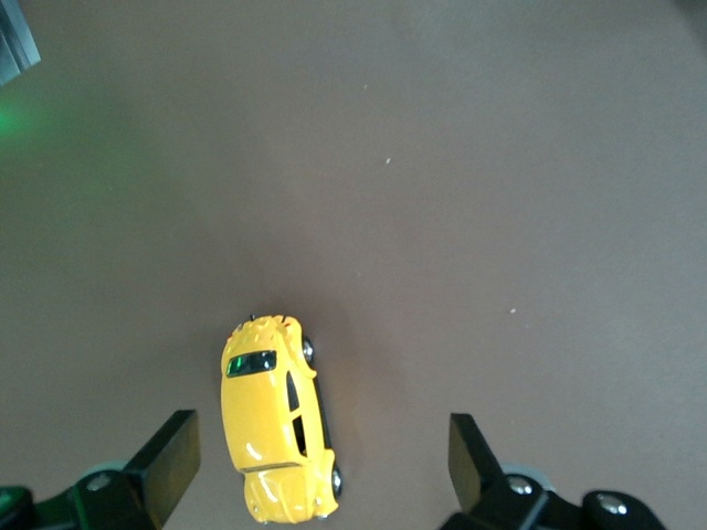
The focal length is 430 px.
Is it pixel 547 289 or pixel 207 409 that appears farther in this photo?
pixel 207 409

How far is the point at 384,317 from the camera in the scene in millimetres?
227

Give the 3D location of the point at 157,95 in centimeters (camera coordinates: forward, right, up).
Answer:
(25.5, -11.9, 10.3)

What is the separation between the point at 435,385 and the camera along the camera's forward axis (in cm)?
22.2

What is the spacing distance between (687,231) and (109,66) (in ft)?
1.09

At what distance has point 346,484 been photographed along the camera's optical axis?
23.0cm

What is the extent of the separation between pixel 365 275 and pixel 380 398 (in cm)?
6.6

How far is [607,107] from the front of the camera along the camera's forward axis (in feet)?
0.68

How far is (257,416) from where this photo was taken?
0.660 ft

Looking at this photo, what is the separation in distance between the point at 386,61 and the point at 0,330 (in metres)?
0.29

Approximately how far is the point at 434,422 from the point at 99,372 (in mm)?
202

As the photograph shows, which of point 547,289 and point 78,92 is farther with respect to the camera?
point 78,92

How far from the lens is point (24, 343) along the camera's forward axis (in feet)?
0.89

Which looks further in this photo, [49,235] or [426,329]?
[49,235]

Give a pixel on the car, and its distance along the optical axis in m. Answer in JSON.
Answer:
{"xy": [275, 420], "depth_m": 0.200}

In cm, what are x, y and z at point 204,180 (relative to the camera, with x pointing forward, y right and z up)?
(24.8, -8.8, 5.0)

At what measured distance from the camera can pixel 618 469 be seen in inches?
8.05

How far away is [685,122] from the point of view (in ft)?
0.66
